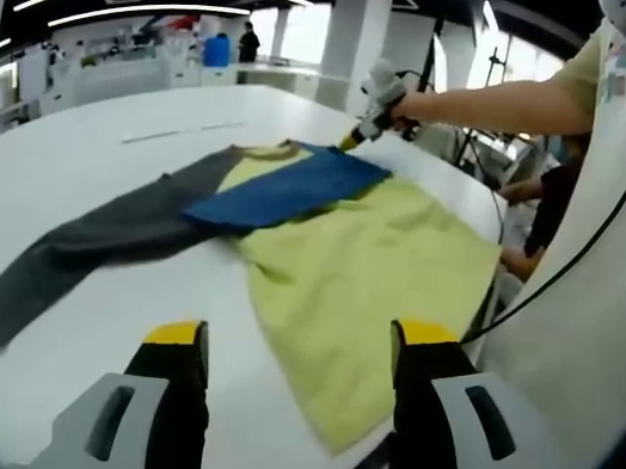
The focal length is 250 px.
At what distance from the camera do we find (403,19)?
330.2 cm

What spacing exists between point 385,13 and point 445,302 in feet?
16.058

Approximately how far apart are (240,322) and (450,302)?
0.213 meters

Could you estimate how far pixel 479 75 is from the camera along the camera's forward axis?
2.931 metres

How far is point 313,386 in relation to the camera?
0.154m

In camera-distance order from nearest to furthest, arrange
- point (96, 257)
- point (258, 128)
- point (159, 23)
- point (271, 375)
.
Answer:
point (271, 375), point (96, 257), point (258, 128), point (159, 23)

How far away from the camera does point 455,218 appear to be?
367 millimetres

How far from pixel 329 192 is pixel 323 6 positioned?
5.759 metres

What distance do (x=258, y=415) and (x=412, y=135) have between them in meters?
0.975

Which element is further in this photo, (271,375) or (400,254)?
(400,254)

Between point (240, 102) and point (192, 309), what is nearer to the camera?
point (192, 309)

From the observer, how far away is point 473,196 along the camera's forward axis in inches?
19.39

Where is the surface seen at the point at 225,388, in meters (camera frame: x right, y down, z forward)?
(-0.057, 0.106, 0.142)

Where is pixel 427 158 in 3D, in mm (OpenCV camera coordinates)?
(317, -205, 627)

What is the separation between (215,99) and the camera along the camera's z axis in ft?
2.310

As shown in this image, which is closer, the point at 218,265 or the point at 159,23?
the point at 218,265

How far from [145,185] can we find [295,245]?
22.3 centimetres

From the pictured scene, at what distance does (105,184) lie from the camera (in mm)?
268

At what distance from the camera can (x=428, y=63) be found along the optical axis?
704 millimetres

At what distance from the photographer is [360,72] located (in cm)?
356.2

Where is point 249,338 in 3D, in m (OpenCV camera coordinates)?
(-0.047, 0.079, 0.177)

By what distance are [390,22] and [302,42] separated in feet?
6.397

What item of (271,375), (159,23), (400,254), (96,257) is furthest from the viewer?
(159,23)
